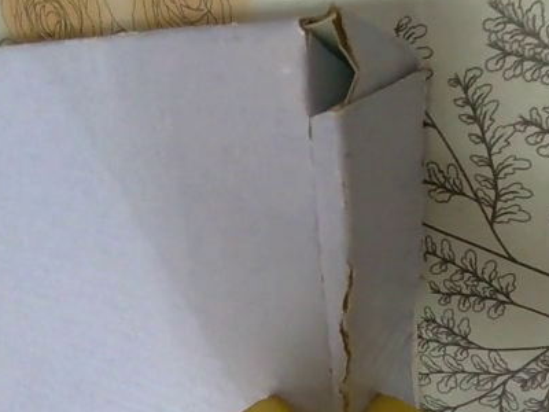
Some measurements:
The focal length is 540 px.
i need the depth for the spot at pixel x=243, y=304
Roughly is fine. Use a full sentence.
Measured from the camera, the spot at pixel x=243, y=304 is 89 mm away.
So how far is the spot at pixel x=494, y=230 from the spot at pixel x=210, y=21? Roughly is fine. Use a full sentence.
The estimated distance from the spot at pixel x=210, y=21 to the spot at pixel x=494, y=230 is 67 mm.
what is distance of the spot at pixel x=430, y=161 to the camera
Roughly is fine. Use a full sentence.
Relative to the camera, the spot at pixel x=430, y=161 sits at a depth of 91 mm.
